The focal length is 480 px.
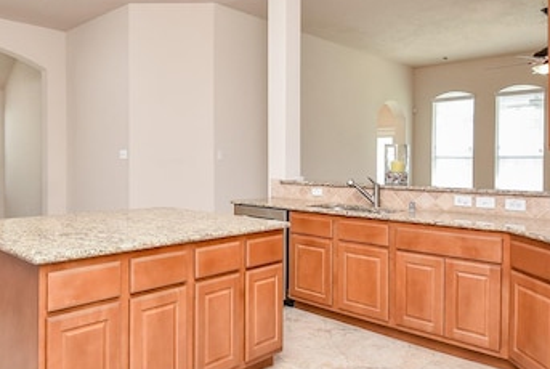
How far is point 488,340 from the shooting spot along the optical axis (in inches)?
119

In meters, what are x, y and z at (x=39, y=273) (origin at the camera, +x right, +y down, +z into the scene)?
(-0.89, 0.33, 1.73)

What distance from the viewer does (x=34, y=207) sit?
7897mm

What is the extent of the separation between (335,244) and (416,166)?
6.97 metres

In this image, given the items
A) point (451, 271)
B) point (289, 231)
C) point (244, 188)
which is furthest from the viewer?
point (244, 188)

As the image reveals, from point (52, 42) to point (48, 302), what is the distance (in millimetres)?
5741

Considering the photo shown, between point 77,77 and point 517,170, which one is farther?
point 517,170

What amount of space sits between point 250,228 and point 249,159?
137 inches

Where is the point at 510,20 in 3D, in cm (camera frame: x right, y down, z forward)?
(313, -224, 682)

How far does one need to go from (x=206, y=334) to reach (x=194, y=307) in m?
0.17

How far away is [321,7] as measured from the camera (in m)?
5.96

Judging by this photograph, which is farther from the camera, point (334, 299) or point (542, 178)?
point (542, 178)

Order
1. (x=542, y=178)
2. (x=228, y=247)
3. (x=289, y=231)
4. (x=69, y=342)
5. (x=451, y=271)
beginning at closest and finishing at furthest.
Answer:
(x=69, y=342) < (x=228, y=247) < (x=451, y=271) < (x=289, y=231) < (x=542, y=178)

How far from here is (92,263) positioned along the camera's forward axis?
74.3 inches

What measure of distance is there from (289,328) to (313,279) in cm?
42

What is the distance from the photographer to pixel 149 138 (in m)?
5.52

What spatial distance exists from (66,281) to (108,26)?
188 inches

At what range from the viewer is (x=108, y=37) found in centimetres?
573

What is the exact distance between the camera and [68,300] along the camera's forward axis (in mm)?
1812

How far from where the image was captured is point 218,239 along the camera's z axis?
244 cm

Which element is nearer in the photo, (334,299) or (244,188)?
(334,299)

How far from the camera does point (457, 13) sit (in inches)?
254

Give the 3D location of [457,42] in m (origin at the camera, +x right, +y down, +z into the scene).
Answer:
(2.87, -2.29, 8.00)
